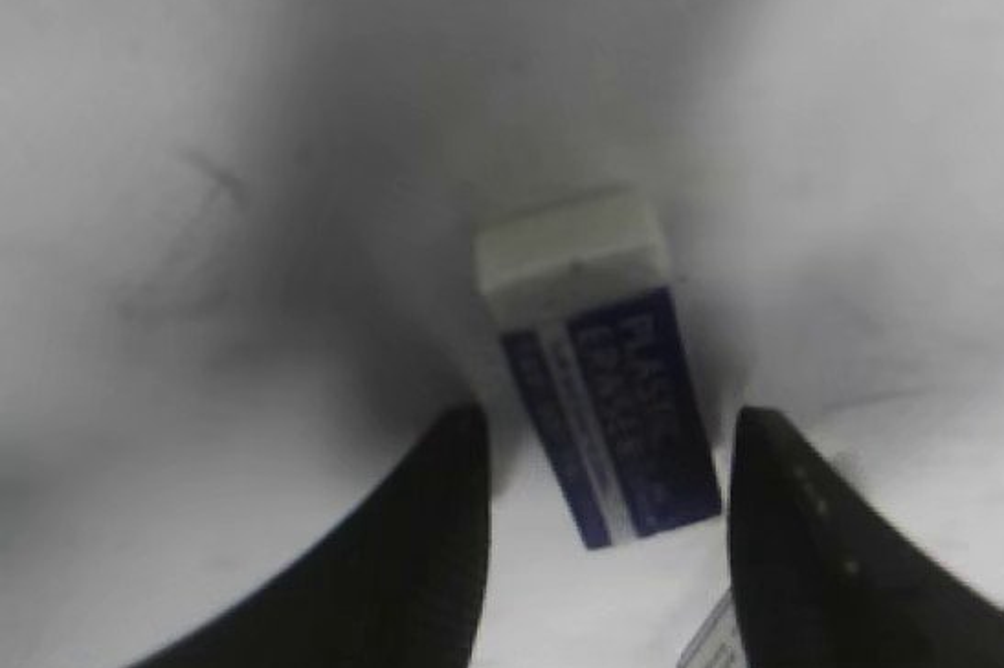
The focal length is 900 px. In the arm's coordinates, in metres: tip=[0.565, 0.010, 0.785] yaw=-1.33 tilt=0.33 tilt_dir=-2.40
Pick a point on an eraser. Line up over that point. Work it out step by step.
Eraser: pixel (573, 276)
Where the gripper would land: (607, 498)
Error right in the image ≈ -0.005 m
Error up in the image ≈ 0.036 m
Image right, in the arm's axes = (cos(yaw), sin(yaw)) = (cos(-1.33), sin(-1.33)) = (0.238, -0.971)
Image up, in the arm's axes = (-sin(yaw), cos(yaw)) = (0.971, 0.238)
Move = error right × image right + error up × image up = -0.005 × (0.238, -0.971) + 0.036 × (0.971, 0.238) = (0.034, 0.013) m
Goal = tip + move = (0.565, 0.010) + (0.034, 0.013) = (0.599, 0.023) m
Length of the move = √(0.034² + 0.013²) = 0.036 m
Lined up before the move (within 0.02 m)? 0.036 ≥ 0.02, so no
